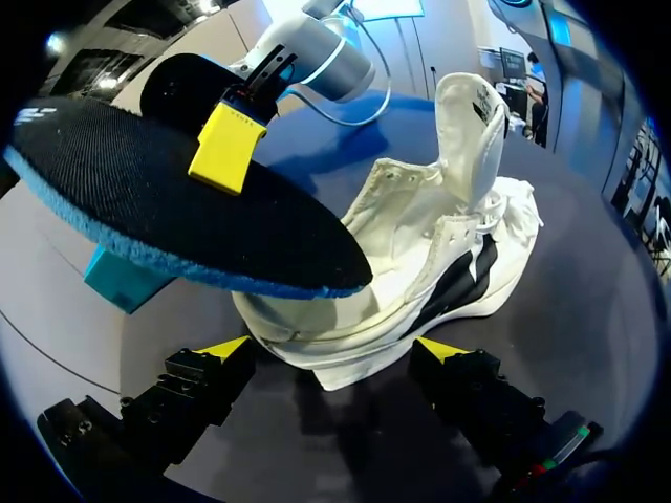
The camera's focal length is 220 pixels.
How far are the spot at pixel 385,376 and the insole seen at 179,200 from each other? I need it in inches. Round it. 7 inches.
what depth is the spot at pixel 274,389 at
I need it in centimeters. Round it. 18 centimeters.
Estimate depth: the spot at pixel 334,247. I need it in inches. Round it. 4 inches.
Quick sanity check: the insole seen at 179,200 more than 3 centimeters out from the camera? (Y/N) Y.
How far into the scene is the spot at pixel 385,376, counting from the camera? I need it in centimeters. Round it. 16 centimeters.
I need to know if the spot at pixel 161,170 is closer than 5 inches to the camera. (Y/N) Y.
